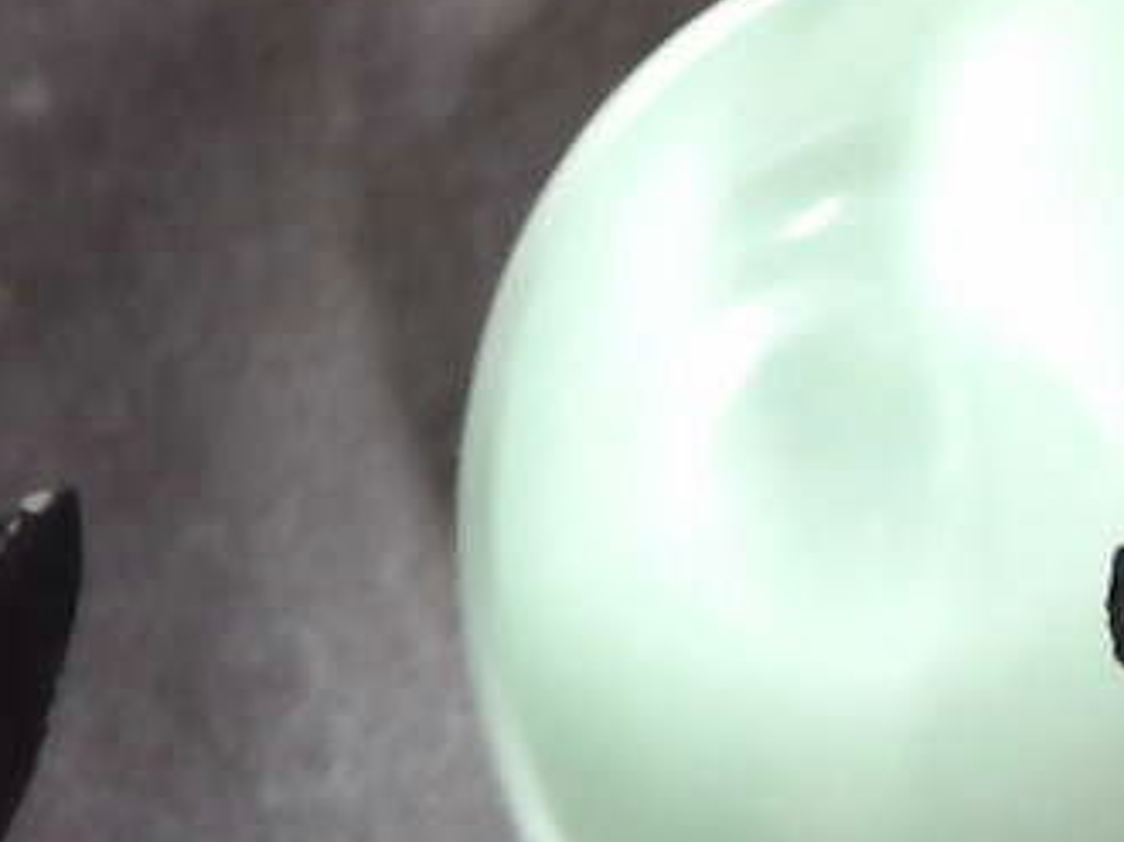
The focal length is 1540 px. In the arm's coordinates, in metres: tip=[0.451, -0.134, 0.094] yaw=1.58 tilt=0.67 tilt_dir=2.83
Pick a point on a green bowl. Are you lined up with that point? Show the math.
Green bowl: at (996, 223)
Where the gripper would land if lowered straight down: (534, 563)
Offset right in the picture ≈ 0.071 m
Offset up in the picture ≈ 0.049 m
Picture right, in the arm's axes = (cos(yaw), sin(yaw)) = (cos(1.58), sin(1.58)) = (-0.009, 1.000)
Picture up, in the arm's axes = (-sin(yaw), cos(yaw)) = (-1.000, -0.009)
Move = offset right · picture right + offset up · picture up = 0.071 · (-0.009, 1.000) + 0.049 · (-1.000, -0.009) = (-0.050, 0.071) m
Goal = tip + move = (0.451, -0.134) + (-0.050, 0.071) = (0.401, -0.063) m
Length of the move = √((-0.050)² + 0.071²) = 0.087 m
Lined up (within 0.02 m)? 0.087 ≥ 0.02, so no
